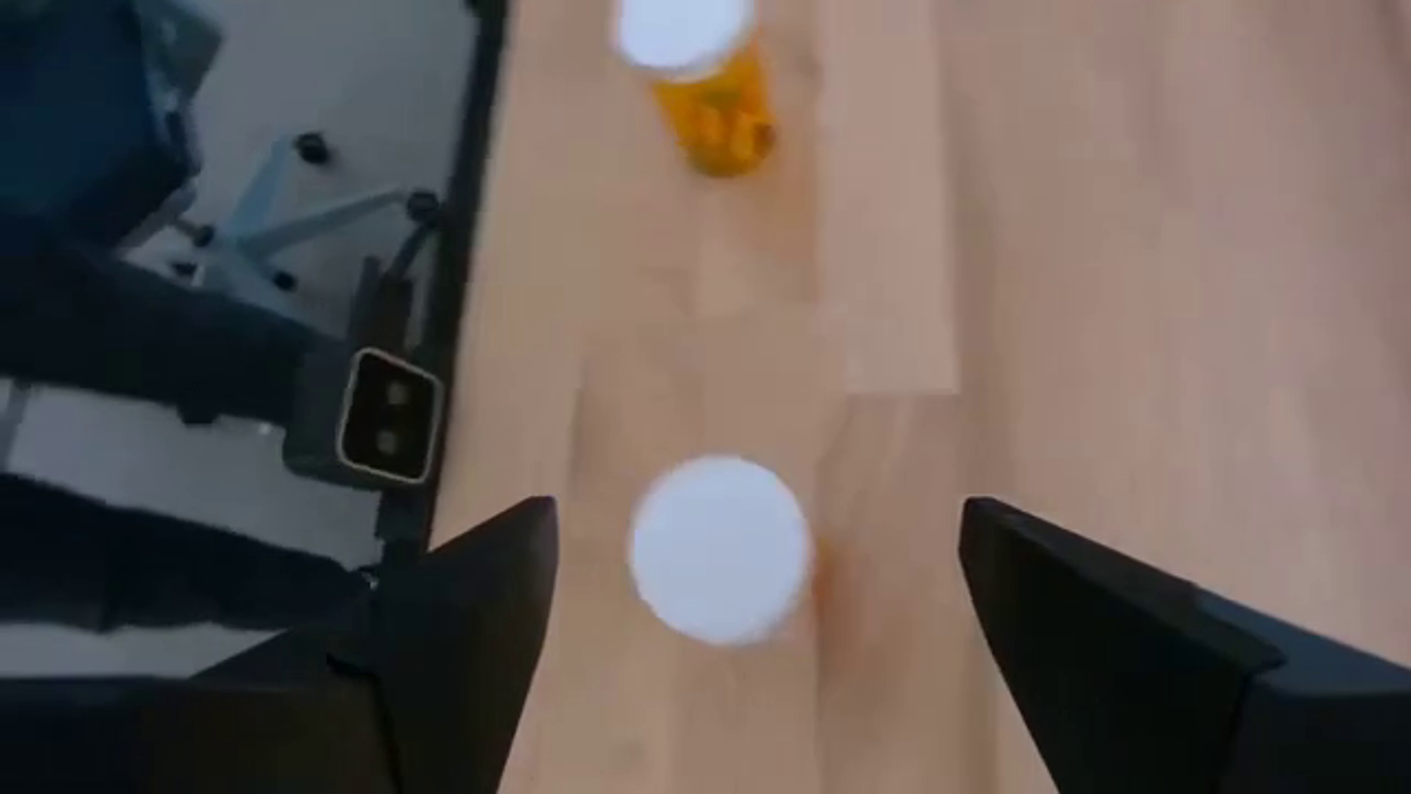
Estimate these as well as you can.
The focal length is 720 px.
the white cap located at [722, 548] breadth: 4.5 centimeters
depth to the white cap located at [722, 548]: 17.3 centimeters
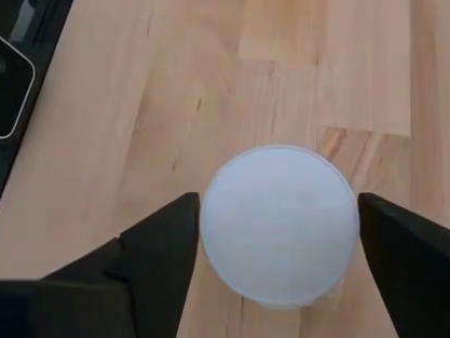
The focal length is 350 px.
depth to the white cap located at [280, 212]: 9.7 centimeters
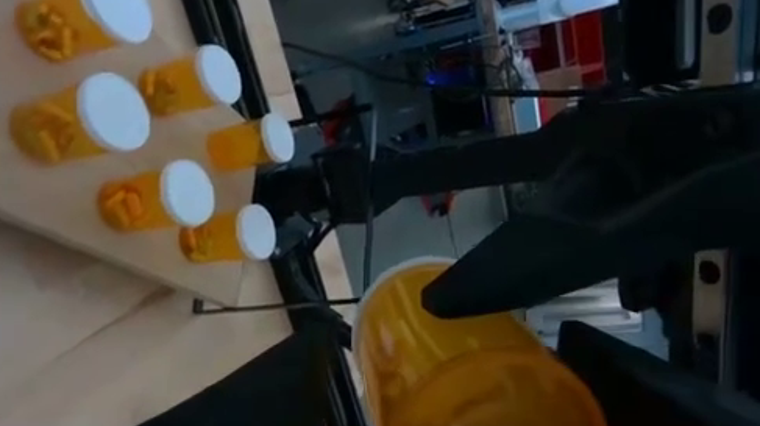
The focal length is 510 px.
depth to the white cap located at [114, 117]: 28.9 centimeters
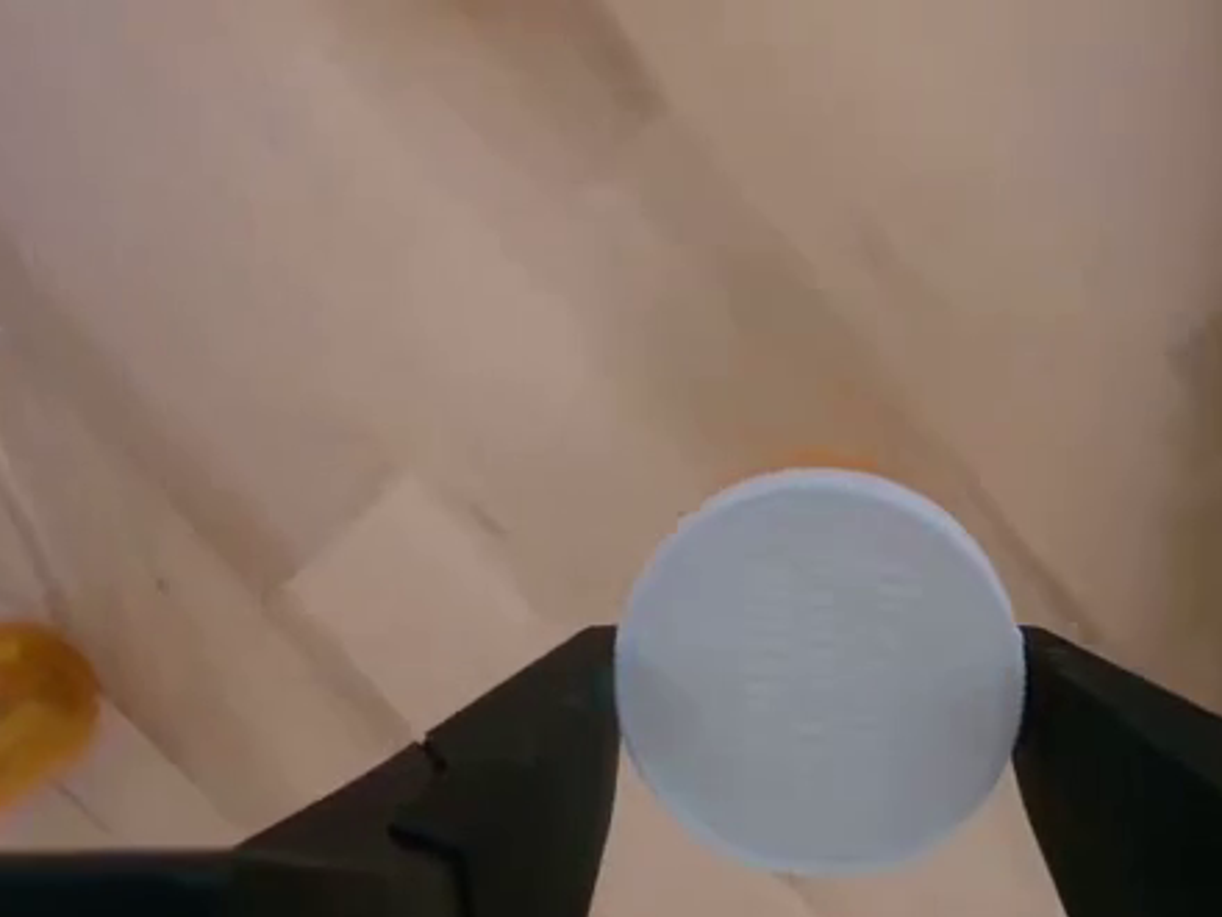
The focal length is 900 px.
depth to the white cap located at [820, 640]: 9.4 centimeters
